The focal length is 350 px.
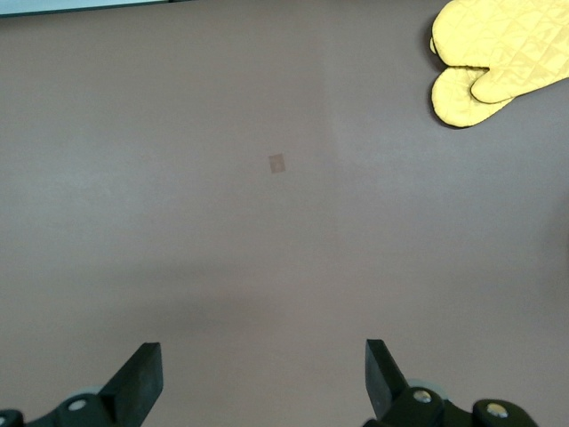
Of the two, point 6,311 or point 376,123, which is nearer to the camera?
point 376,123

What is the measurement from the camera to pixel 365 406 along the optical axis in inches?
22.86

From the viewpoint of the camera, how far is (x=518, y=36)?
53.2cm

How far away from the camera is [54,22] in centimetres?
57.5

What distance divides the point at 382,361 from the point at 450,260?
498mm

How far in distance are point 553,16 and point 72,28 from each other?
2.540 ft

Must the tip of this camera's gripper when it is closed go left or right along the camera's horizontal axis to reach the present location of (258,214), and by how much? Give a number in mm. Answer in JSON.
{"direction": "left", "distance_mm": 38}

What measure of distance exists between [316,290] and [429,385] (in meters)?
0.250

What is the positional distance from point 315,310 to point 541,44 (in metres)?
0.553

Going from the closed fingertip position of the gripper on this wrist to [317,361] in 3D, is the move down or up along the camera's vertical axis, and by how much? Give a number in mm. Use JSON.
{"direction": "down", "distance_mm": 182}

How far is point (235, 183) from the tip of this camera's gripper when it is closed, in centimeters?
43.4

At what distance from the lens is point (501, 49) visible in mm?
530

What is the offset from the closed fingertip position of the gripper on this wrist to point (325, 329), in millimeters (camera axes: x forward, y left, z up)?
(414, -75, -126)

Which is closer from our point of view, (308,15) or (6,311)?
(308,15)

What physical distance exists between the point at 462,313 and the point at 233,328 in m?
0.385

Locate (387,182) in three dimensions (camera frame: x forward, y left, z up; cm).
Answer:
(56.6, -16.4, 5.7)

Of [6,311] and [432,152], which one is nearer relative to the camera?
[432,152]

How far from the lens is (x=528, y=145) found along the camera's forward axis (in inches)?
21.82

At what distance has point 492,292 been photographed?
56.6 cm

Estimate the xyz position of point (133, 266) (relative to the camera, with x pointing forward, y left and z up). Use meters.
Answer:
(0.588, 0.263, -0.084)

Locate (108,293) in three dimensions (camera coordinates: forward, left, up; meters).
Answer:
(0.591, 0.310, -0.131)

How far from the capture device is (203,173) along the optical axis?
0.577 meters

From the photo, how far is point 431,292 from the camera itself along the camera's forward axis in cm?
57.0

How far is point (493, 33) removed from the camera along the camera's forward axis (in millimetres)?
530

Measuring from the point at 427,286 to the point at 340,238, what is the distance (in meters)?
0.164
